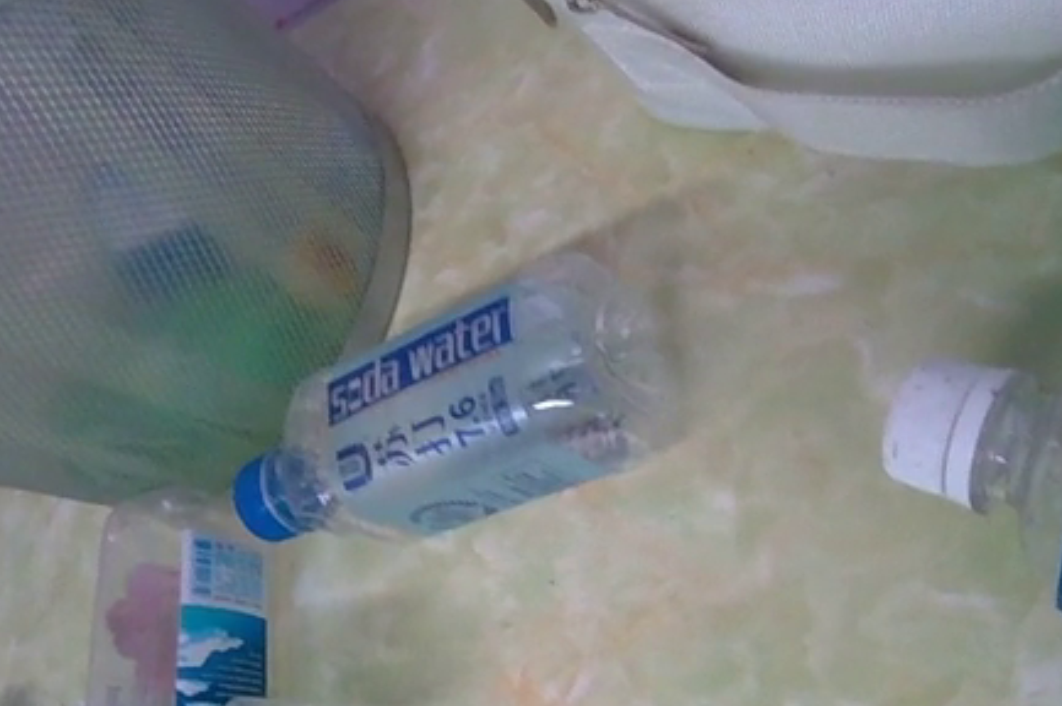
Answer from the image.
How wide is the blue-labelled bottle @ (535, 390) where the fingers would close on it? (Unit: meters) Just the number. 0.065
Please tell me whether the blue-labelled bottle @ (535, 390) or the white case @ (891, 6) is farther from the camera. blue-labelled bottle
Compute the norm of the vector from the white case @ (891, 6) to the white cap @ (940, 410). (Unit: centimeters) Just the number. 9.6
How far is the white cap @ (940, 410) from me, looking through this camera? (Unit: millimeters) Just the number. 203
